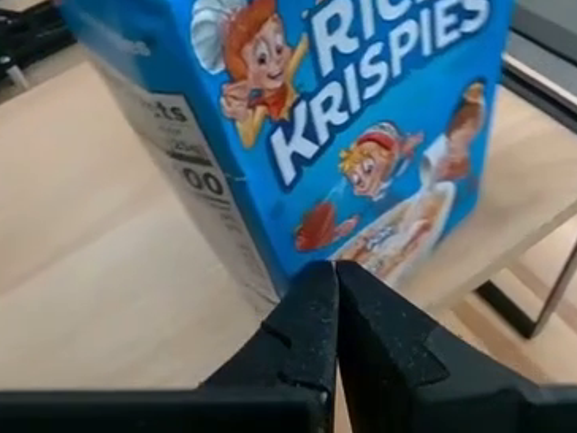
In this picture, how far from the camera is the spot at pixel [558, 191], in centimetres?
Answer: I'd estimate 16.3 centimetres.
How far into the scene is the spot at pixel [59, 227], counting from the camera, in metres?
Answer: Estimated at 0.194 metres.
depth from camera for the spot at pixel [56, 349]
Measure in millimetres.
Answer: Somewhere near 166 millimetres.
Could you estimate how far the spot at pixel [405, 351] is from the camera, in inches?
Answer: The spot at pixel [405, 351] sits about 2.7 inches away.
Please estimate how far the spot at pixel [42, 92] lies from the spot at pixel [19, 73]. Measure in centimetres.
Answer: 31.5 centimetres or so.
